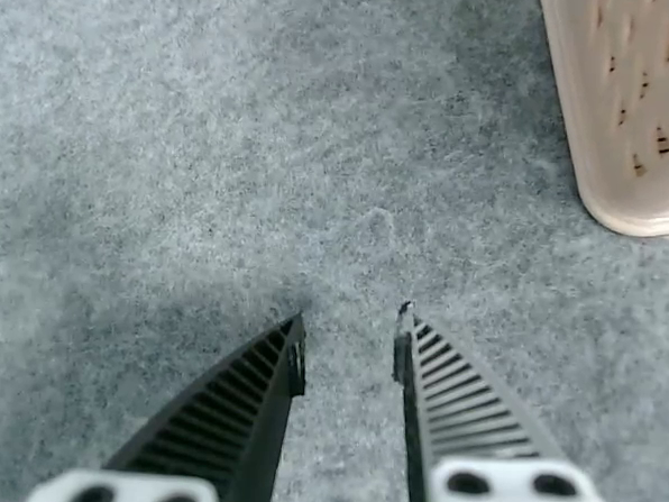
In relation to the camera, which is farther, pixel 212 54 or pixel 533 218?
pixel 212 54

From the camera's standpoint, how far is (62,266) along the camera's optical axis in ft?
0.64

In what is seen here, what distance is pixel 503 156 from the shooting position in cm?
17.6

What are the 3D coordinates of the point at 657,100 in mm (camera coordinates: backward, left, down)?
(-123, -78, -36)

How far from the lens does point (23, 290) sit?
197 mm

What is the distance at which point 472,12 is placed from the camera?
190 millimetres

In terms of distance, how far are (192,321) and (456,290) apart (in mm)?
94

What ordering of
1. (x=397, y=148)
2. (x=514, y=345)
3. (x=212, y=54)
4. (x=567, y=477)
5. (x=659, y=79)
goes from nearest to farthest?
(x=567, y=477), (x=659, y=79), (x=514, y=345), (x=397, y=148), (x=212, y=54)

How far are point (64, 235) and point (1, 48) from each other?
9.8 centimetres

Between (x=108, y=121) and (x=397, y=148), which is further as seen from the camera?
(x=108, y=121)

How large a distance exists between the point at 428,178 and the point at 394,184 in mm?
12

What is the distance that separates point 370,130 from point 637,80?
85 mm

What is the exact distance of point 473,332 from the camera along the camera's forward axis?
6.50 inches

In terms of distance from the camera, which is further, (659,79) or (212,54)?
(212,54)

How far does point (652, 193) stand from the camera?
142mm

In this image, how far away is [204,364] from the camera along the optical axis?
0.18 meters

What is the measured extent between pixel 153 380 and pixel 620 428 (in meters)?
0.15

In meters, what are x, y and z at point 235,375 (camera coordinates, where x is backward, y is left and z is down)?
(-0.107, 0.021, 0.026)

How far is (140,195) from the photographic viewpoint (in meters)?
0.20

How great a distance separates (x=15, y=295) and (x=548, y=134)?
20.7cm

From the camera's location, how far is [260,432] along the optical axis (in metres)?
0.10

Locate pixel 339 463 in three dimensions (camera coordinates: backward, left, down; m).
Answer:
(-0.163, -0.002, 0.068)

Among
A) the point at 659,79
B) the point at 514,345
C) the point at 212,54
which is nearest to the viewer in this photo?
the point at 659,79
